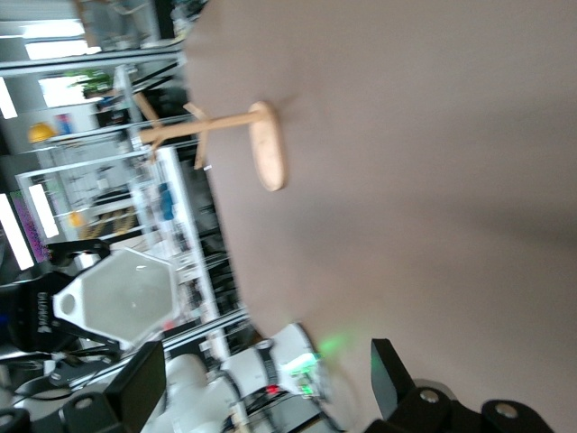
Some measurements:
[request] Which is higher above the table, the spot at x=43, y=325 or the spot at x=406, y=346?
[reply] the spot at x=43, y=325
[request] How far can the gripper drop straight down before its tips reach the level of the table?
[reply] approximately 31.1 cm
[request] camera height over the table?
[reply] approximately 34.8 cm
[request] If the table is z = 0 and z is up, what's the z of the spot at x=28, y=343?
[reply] approximately 47.6 cm
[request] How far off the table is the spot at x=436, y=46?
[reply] approximately 0.0 cm
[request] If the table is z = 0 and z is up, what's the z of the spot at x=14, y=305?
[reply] approximately 47.9 cm
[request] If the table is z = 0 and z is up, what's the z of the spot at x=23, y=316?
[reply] approximately 47.4 cm
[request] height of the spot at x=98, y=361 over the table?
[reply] approximately 42.5 cm
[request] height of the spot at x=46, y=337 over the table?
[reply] approximately 46.0 cm
